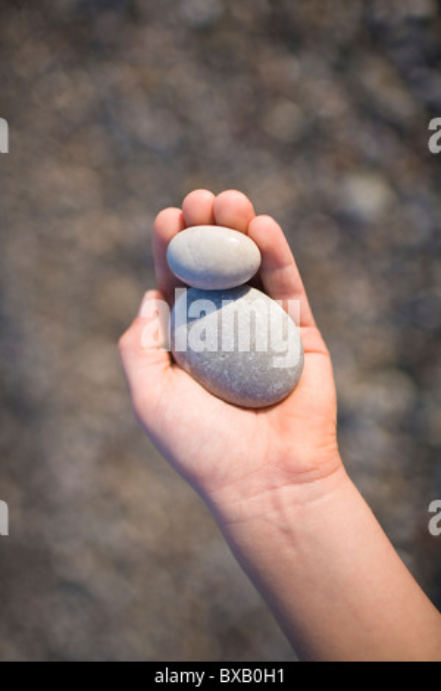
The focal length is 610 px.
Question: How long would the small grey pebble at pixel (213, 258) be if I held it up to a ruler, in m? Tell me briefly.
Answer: I'd guess 0.037 m.

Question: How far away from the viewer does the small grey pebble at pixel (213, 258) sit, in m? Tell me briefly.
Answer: It's 0.242 m away.

